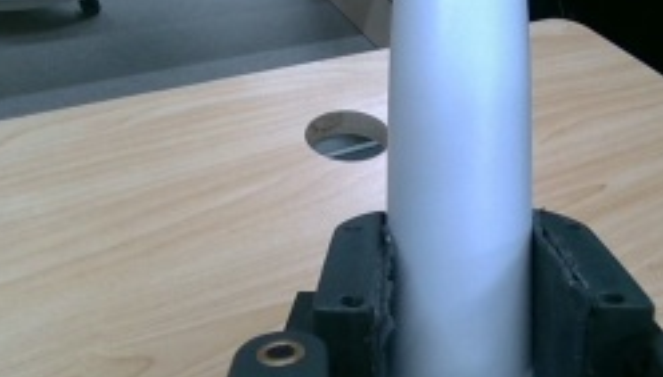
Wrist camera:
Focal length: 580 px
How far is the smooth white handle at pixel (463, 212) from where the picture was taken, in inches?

About 3.5 inches.

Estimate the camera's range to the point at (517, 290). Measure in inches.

About 3.5 inches.

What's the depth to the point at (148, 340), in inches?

About 9.3 inches.

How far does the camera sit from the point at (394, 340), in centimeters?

About 9.2 centimeters.

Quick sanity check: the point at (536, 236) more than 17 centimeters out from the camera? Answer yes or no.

No.

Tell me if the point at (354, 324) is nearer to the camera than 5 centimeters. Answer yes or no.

No.

